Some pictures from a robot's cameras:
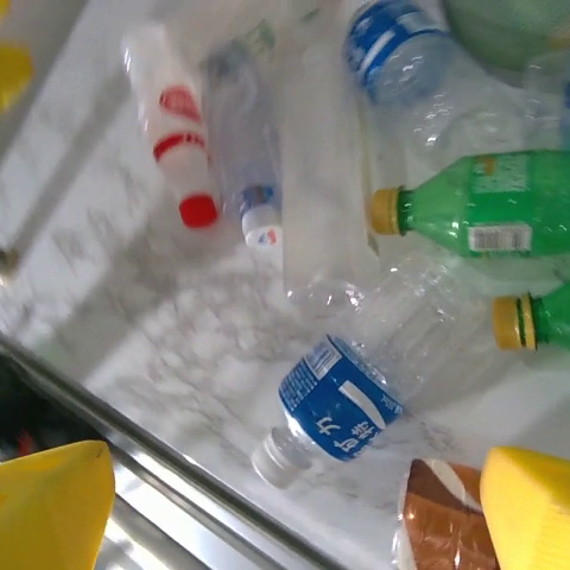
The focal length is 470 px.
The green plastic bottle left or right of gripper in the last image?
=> Right
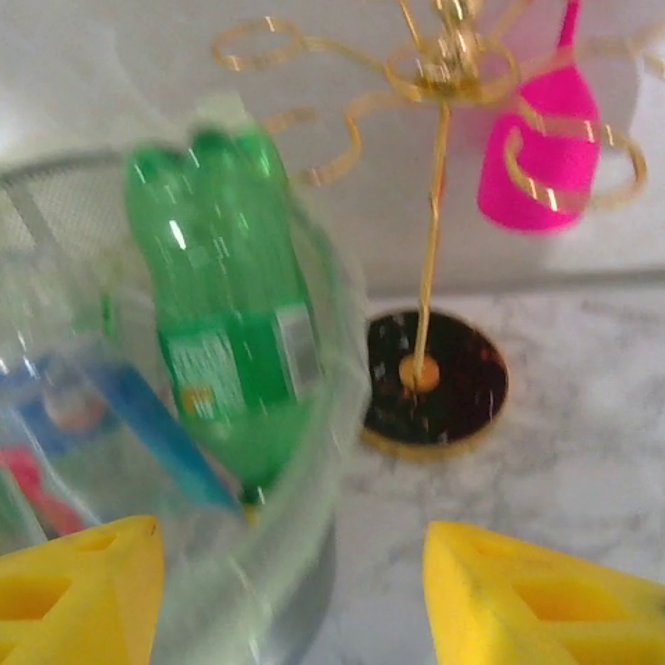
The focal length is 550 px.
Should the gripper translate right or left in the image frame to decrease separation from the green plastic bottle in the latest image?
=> Left
